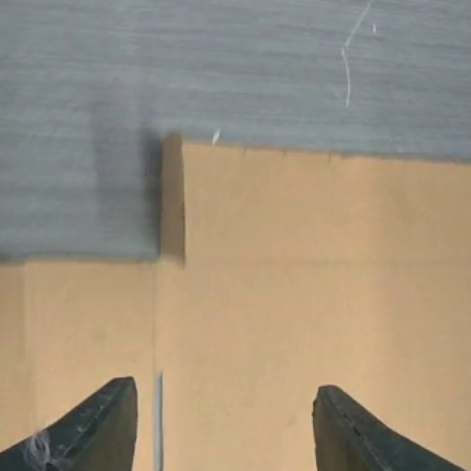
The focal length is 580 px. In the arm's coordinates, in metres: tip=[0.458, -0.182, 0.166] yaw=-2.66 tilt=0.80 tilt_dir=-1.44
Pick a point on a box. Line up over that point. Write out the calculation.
Box: pixel (455, 293)
Where the gripper would land: (120, 314)
Error right in the picture ≈ 0.209 m
Error up in the picture ≈ 0.006 m
Picture right, in the arm's axes = (cos(yaw), sin(yaw)) = (cos(-2.66), sin(-2.66)) = (-0.886, -0.463)
Picture up, in the arm's axes = (-sin(yaw), cos(yaw)) = (0.463, -0.886)
Move = error right × picture right + error up × picture up = 0.209 × (-0.886, -0.463) + 0.006 × (0.463, -0.886) = (-0.182, -0.102) m
Goal = tip + move = (0.458, -0.182) + (-0.182, -0.102) = (0.276, -0.284) m
Length of the move = √((-0.182)² + (-0.102)²) = 0.209 m
Already lined up (within 0.02 m)? 0.209 ≥ 0.02, so no
